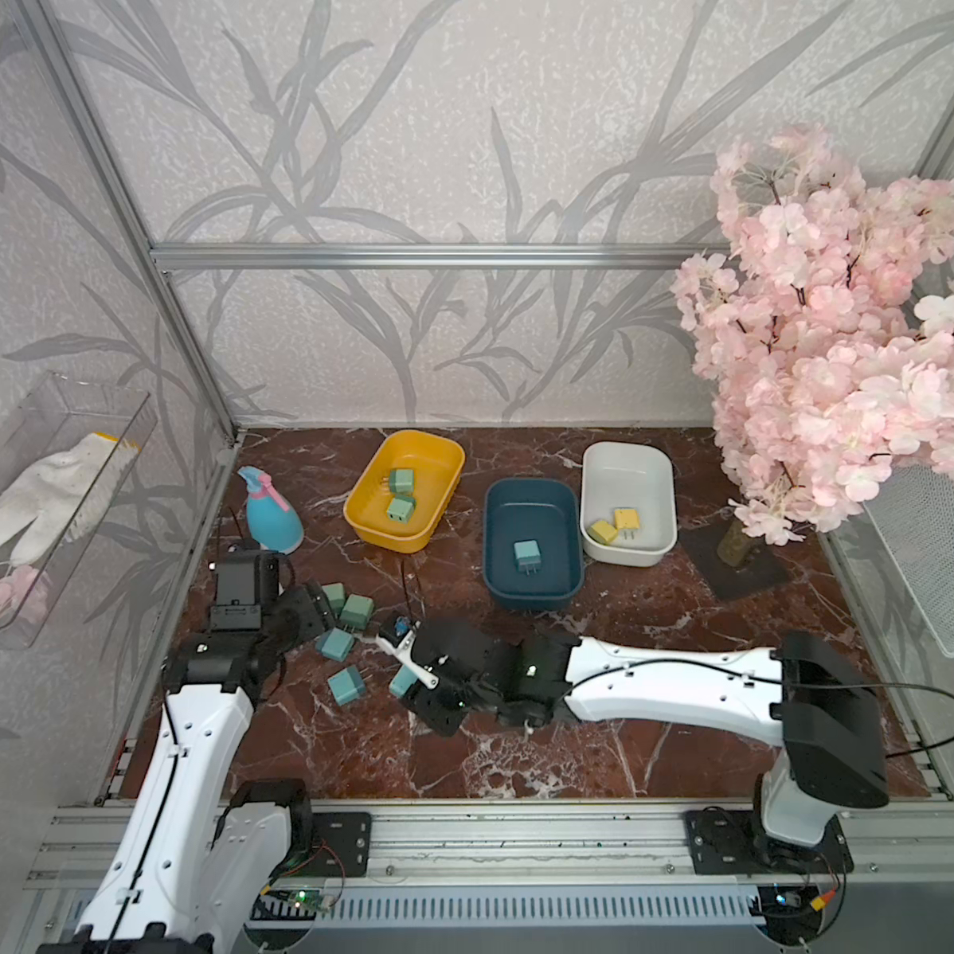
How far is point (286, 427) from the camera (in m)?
1.240
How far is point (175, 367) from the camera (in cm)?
108.1
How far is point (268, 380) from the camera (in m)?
1.184
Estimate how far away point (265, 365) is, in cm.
115.2
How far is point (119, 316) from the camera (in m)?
0.918
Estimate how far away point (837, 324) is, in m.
0.641
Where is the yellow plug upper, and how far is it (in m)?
(627, 521), 1.051 m
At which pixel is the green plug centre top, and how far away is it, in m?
(400, 509), 1.064 m
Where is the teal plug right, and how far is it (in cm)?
(527, 555), 99.9 cm
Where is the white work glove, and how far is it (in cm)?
(60, 497), 69.4 cm
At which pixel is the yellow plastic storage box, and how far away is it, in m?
(396, 502), 1.080 m
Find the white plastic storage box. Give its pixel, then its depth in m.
(614, 477), 1.095 m
